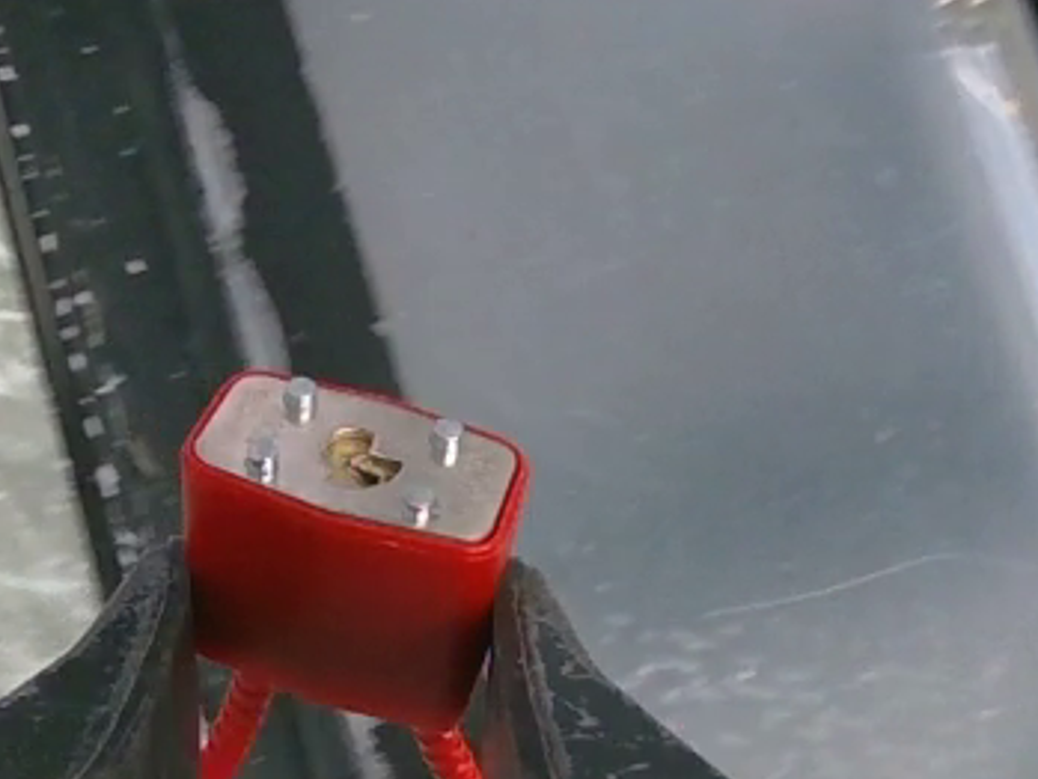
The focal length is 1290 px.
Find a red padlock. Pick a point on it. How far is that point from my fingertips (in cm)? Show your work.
Where the fingertips would meet: at (366, 590), depth ≈ 14.9 cm
Red padlock: at (355, 498), depth ≈ 12.4 cm
Ahead = object depth − fingertip depth = 12.4 − 14.9 = -2.5 cm
Right of the fingertips ≈ 0.0 cm
Down from the fingertips ≈ -1.2 cm
Total distance = √(ahead² + right² + down²) = √((-2.5)² + 0.0² + (-1.2)²) = 2.8 cm
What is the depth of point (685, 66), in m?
0.588
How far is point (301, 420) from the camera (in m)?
0.130
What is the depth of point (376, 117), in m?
0.500
